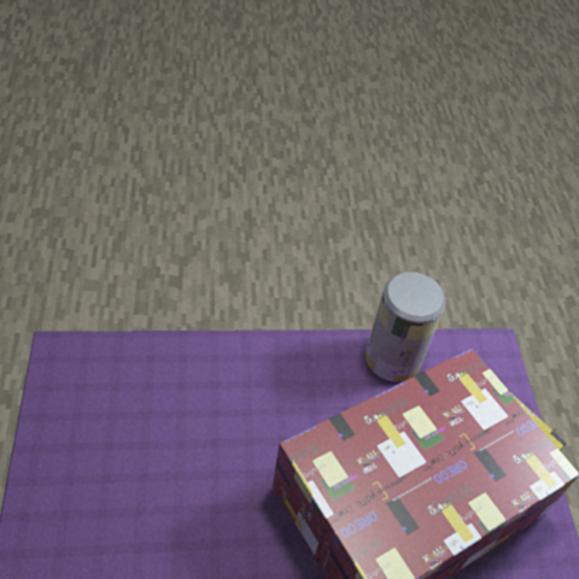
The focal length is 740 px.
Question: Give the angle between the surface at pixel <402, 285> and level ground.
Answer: roughly 0 deg

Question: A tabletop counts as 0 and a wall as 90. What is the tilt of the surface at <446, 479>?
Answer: roughly 0 deg

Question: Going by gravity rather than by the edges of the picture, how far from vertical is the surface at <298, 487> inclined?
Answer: roughly 1 deg

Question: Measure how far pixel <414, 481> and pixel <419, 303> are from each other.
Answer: roughly 7in

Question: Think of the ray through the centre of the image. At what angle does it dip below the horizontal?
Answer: roughly 50 deg

